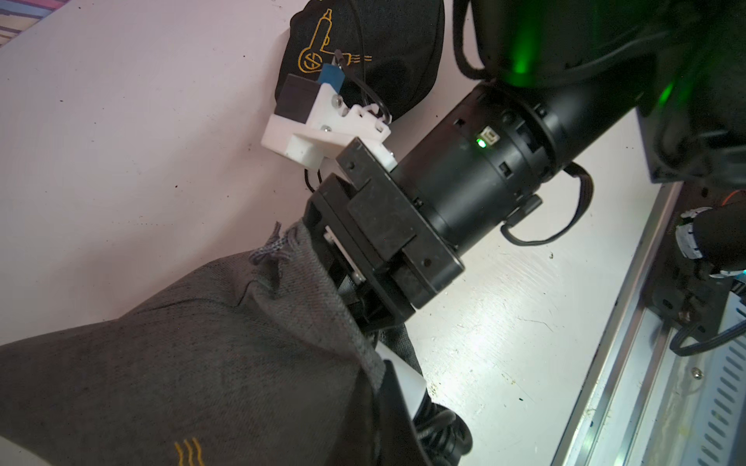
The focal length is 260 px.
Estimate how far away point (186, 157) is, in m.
0.277
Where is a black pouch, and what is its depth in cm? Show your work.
Pixel: (402, 25)
Opposite edges: (289, 37), (439, 63)
Size in the image = sqrt((439 - 289)^2 + (63 - 37)^2) = 152 px
Real size: about 15.2 cm
Distance = focal length * real size / size in the image = 260 * 15.2 / 152 = 26.0 cm
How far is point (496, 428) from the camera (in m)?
0.232
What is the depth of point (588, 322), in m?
0.263
